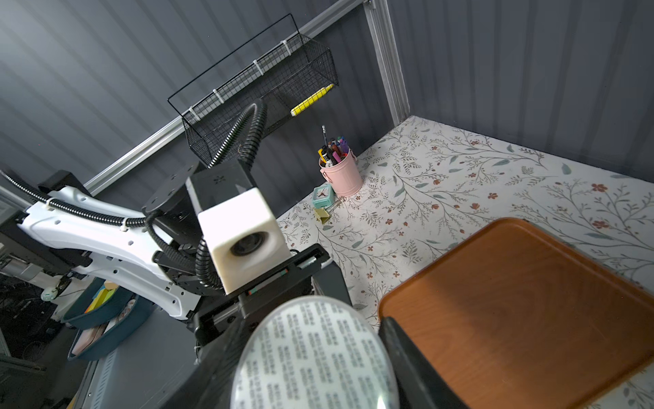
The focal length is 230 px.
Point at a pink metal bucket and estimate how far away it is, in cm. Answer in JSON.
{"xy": [341, 175], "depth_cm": 63.0}
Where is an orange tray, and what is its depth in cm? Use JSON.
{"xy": [530, 327], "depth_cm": 31.8}
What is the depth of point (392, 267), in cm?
47.4
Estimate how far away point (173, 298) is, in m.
0.42
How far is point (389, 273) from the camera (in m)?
0.47
